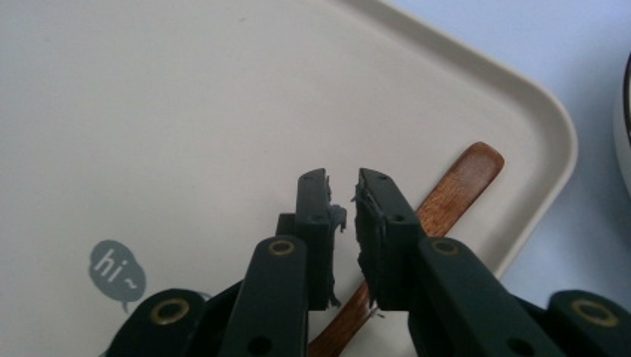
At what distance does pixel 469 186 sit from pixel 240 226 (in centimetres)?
9.9

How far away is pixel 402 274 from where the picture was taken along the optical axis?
0.251ft

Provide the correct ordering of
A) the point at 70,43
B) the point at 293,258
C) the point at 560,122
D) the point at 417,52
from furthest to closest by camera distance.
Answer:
1. the point at 70,43
2. the point at 417,52
3. the point at 560,122
4. the point at 293,258

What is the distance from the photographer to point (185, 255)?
0.138 meters

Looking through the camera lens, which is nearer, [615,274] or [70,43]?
[615,274]

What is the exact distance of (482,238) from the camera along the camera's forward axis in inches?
5.16

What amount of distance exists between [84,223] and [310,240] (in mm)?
126

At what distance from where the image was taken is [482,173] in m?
0.136

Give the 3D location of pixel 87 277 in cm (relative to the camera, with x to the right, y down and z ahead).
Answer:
(-9.8, 4.3, 13.8)

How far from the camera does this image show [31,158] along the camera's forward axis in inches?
6.43

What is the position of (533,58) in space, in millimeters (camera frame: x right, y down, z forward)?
(112, -61, 165)

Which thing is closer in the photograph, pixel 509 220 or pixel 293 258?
pixel 293 258

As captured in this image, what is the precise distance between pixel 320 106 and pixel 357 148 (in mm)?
29

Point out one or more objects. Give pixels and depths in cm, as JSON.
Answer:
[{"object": "spoon", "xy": [454, 191], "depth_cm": 13.4}]

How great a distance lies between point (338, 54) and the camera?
173 millimetres

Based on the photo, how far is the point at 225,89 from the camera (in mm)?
170

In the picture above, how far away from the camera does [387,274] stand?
7.7cm

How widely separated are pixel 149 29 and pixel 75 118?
2.65 inches
